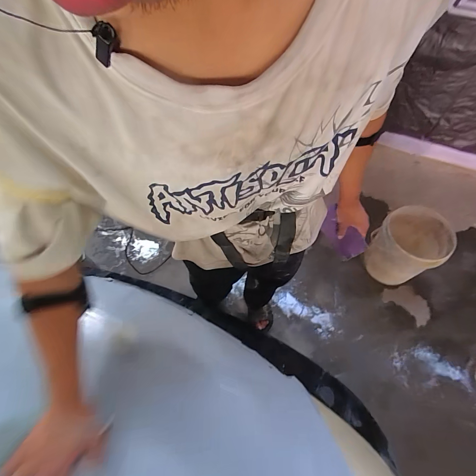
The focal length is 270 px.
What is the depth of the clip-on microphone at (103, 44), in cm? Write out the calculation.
Edge pixels: (99, 20), (109, 67)
True size across the view ≈ 3.1 cm
Apparent size = √((109 - 99)² + (67 - 20)²) = 48 px
Distance = focal length · true size / apparent size = 270 · 3.1 / 48 = 17.4 cm
